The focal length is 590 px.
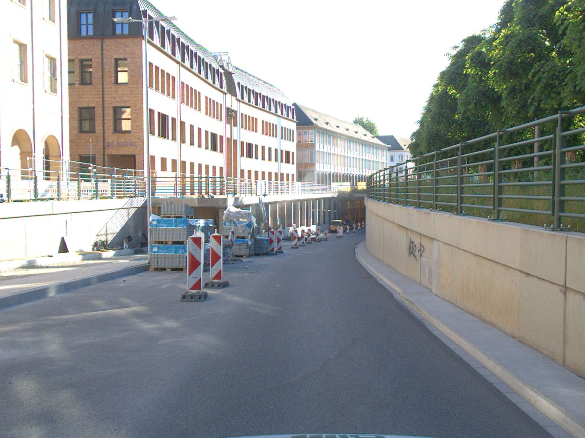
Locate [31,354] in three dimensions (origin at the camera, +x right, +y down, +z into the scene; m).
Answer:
(-2.91, 1.45, 6.67)

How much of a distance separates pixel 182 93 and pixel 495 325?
182 feet

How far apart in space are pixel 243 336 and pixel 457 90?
3093 centimetres

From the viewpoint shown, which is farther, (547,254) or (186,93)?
(186,93)

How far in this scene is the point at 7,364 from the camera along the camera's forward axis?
6280 mm

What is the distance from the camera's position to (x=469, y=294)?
30.2 ft

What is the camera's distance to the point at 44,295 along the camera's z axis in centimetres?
1165

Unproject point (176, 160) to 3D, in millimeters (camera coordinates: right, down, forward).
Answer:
(-11255, -5429, 57347)

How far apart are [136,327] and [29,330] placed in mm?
1409

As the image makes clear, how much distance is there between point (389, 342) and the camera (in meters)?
7.49

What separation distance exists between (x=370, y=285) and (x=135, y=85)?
39.3m

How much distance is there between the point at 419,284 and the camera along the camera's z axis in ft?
43.3

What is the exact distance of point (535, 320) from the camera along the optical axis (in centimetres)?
654

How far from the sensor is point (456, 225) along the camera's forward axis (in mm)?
9926

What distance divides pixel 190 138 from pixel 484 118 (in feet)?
112

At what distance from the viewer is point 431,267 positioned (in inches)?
491

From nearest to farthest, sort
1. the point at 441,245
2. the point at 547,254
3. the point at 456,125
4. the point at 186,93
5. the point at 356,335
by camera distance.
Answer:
the point at 547,254 → the point at 356,335 → the point at 441,245 → the point at 456,125 → the point at 186,93

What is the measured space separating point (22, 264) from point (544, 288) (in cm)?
1949

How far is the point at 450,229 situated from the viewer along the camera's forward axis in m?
10.3

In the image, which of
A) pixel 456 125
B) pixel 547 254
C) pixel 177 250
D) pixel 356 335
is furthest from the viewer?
pixel 456 125

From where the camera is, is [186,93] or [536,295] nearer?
[536,295]

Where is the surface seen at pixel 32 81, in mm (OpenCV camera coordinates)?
(-14447, -7310, 33159)

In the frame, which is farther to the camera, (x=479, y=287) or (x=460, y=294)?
(x=460, y=294)
